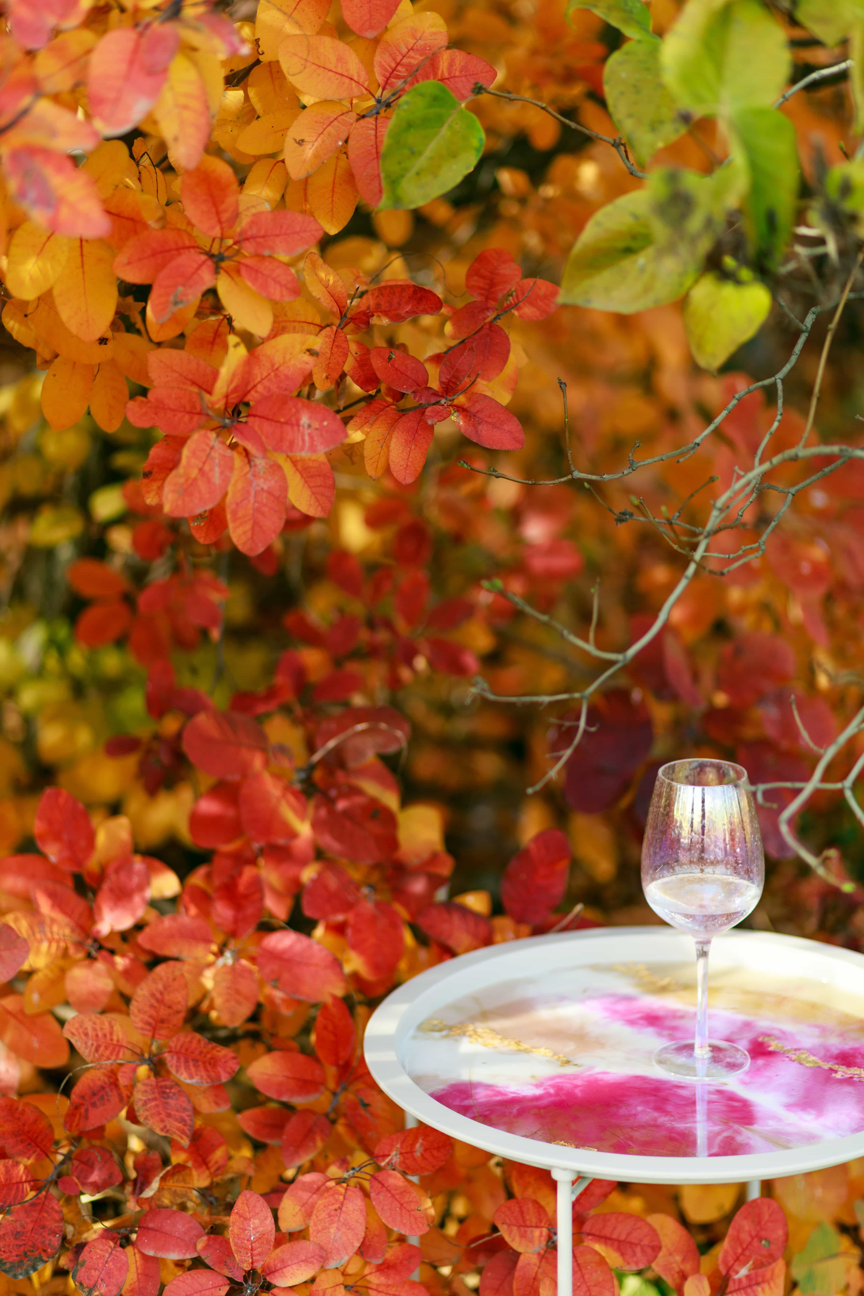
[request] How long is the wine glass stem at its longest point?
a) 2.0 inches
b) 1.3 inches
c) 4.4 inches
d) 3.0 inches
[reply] d)
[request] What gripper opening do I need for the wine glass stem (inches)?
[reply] 0.3 inches
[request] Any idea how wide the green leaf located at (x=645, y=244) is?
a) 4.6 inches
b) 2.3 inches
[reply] b)
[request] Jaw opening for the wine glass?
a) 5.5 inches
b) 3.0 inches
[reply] b)
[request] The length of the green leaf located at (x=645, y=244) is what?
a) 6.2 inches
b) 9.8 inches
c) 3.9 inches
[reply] c)
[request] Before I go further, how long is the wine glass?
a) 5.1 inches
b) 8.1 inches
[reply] b)
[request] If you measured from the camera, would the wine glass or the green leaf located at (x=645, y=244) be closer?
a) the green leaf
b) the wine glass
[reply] a)
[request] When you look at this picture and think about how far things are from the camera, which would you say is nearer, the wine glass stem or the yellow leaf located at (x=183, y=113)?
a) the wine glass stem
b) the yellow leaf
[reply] b)
